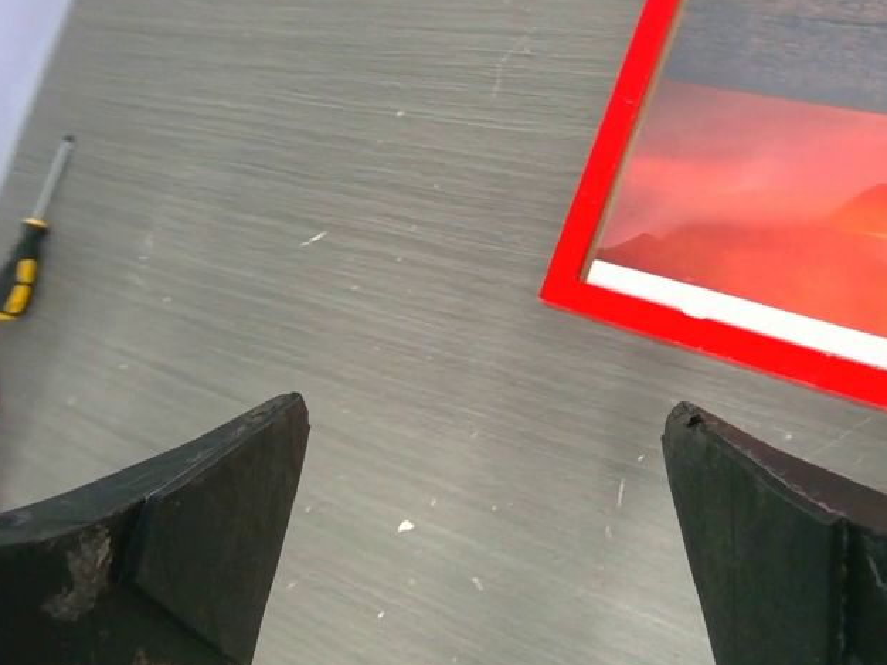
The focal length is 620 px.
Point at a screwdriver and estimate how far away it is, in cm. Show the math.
Position in the image: (14, 280)
Edges: (2, 319), (62, 137)
Apparent size = √((62 - 2)² + (319 - 137)²) = 192 px
Real size ≈ 20.0 cm
Distance = focal length × real size / apparent size = 620 × 20.0 / 192 = 64.6 cm
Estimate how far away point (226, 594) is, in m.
0.107
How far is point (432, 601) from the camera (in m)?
0.415
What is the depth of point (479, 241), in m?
0.449
